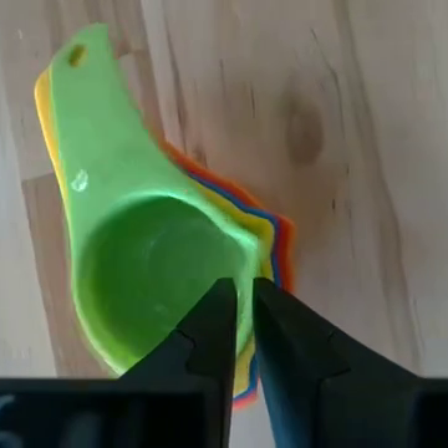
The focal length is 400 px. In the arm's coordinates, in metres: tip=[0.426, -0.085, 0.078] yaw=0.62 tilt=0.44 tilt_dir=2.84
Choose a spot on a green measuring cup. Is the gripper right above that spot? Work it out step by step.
Green measuring cup: pixel (156, 243)
Spot straight below the gripper: (281, 266)
Offset right in the picture ≈ -0.042 m
Offset up in the picture ≈ 0.013 m
Picture right, in the arm's axes = (cos(yaw), sin(yaw)) = (cos(0.62), sin(0.62)) = (0.814, 0.581)
Picture up, in the arm's axes = (-sin(yaw), cos(yaw)) = (-0.581, 0.814)
Move = offset right · picture right + offset up · picture up = -0.042 · (0.814, 0.581) + 0.013 · (-0.581, 0.814) = (-0.042, -0.014) m
New position = tip + move = (0.426, -0.085) + (-0.042, -0.014) = (0.384, -0.099) m
Length of the move = √((-0.042)² + (-0.014)²) = 0.044 m
Lined up (within 0.02 m)? 0.044 ≥ 0.02, so no
